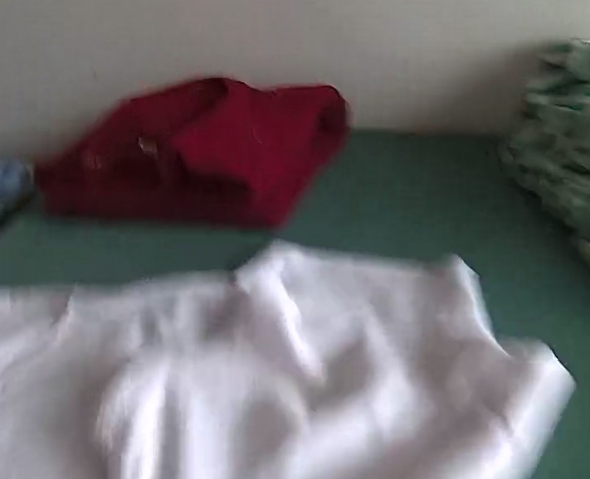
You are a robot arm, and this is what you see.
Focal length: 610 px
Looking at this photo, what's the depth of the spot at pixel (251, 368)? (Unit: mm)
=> 332 mm
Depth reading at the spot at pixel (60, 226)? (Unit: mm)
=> 573 mm
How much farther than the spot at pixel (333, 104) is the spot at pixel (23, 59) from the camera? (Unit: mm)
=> 184 mm
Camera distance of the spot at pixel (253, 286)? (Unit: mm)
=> 405 mm
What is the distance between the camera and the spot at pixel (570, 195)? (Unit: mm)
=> 415 mm
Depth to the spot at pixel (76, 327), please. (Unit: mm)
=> 411 mm
